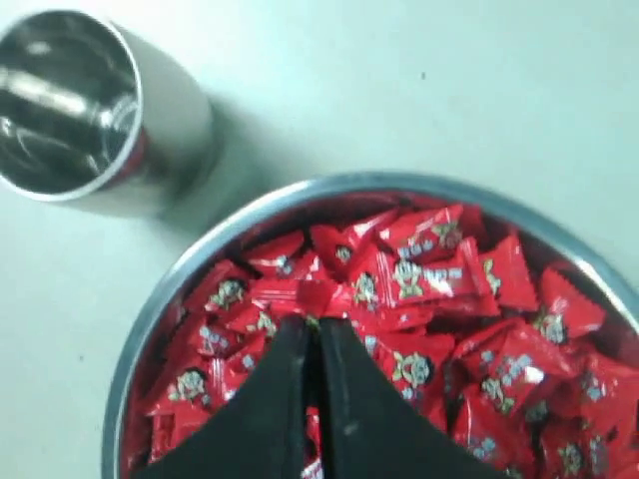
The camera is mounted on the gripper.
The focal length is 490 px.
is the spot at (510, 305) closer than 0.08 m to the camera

no

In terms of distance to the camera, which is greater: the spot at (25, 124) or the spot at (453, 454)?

the spot at (25, 124)

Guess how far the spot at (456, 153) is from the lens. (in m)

0.22 m

